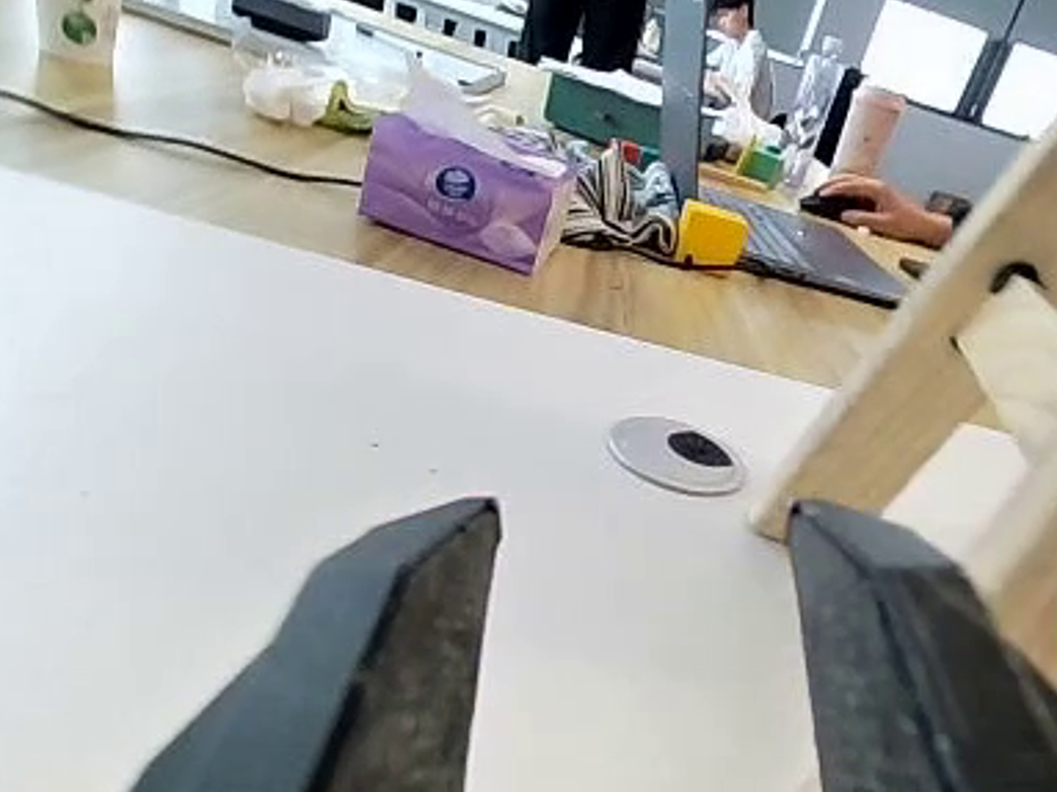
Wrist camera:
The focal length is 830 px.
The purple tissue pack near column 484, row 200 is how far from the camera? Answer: 50.3 centimetres
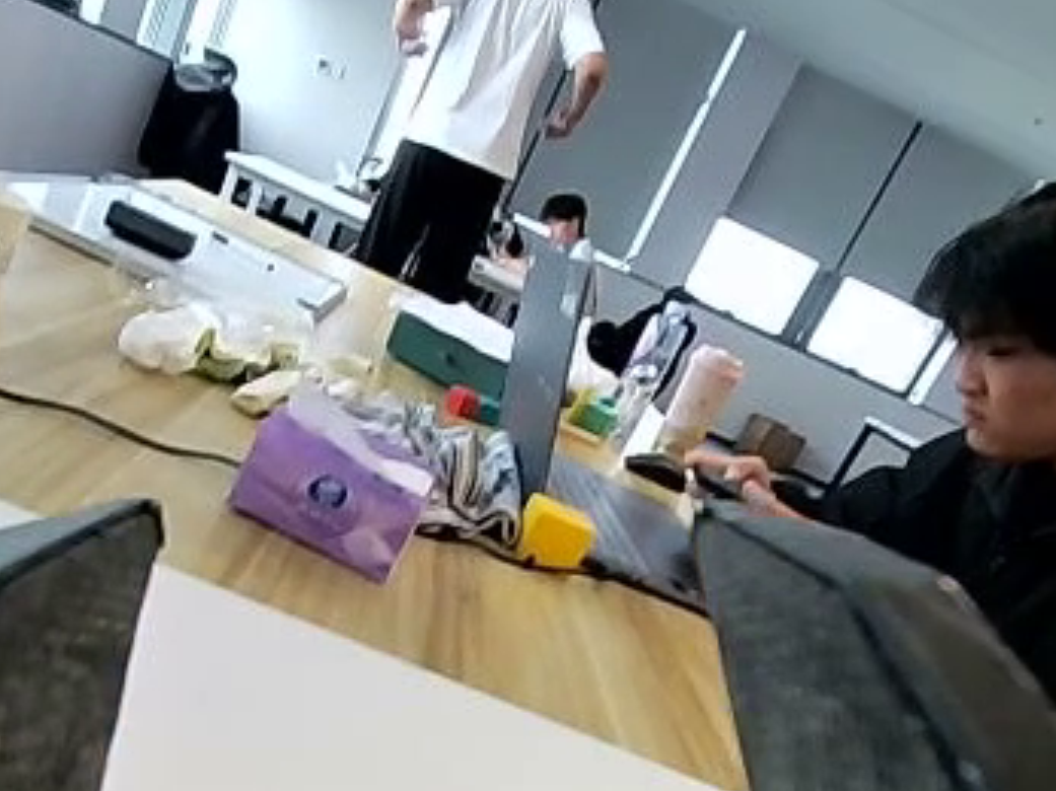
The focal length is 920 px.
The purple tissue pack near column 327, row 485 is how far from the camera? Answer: 53.4 centimetres
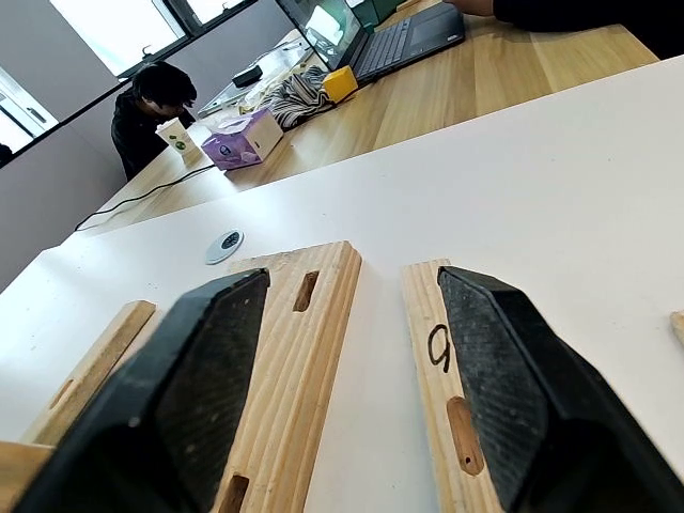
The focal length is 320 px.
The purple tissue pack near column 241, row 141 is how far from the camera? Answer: 57.1 centimetres
